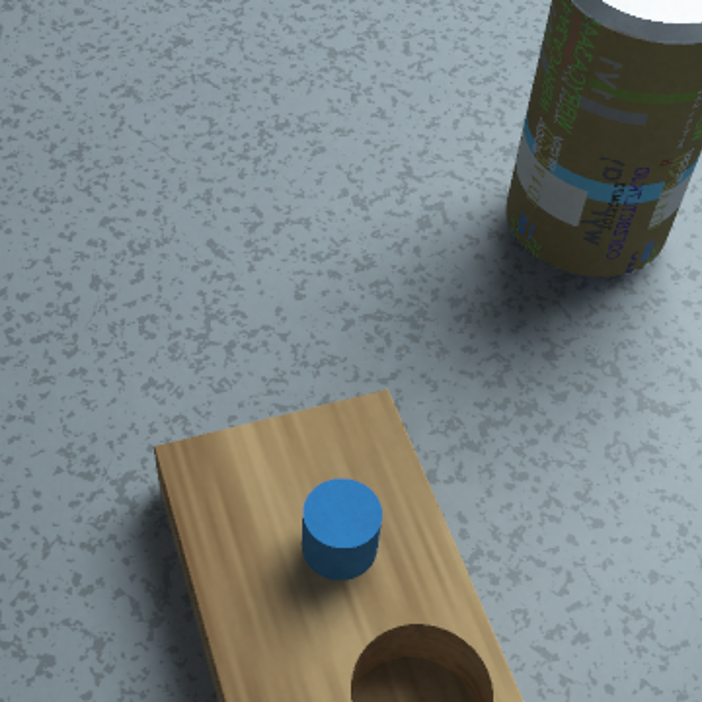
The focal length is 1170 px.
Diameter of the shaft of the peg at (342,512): 24 mm
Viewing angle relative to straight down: 37°
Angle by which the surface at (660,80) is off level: 90°
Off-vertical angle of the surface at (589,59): 0°
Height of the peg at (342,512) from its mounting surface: 21 mm
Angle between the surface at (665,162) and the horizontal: 90°
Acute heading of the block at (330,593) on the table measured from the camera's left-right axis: 71°
